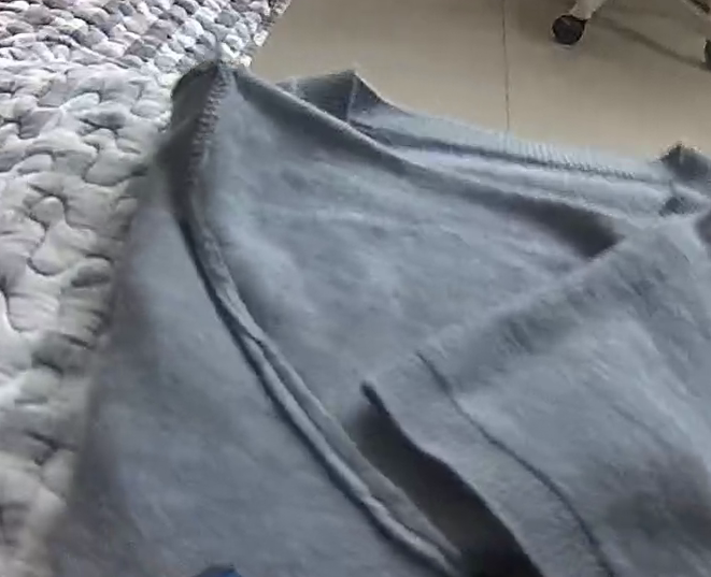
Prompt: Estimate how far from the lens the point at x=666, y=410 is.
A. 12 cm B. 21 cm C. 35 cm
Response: B.

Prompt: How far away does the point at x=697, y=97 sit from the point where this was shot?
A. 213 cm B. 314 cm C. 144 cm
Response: C.

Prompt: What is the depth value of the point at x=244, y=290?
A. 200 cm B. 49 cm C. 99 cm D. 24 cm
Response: D.

